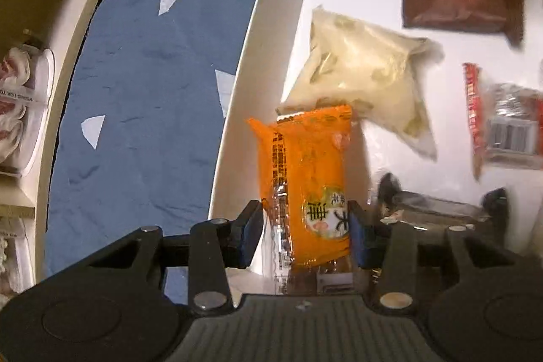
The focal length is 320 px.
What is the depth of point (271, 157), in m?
0.14
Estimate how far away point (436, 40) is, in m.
0.19
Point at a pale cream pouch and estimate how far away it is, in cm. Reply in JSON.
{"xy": [363, 76], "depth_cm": 16.8}
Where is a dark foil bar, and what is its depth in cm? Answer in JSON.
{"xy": [435, 207], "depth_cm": 15.0}
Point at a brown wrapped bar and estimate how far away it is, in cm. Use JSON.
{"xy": [462, 4], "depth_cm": 17.3}
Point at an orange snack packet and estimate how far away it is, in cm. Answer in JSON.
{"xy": [306, 182], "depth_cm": 13.7}
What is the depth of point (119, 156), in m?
0.26
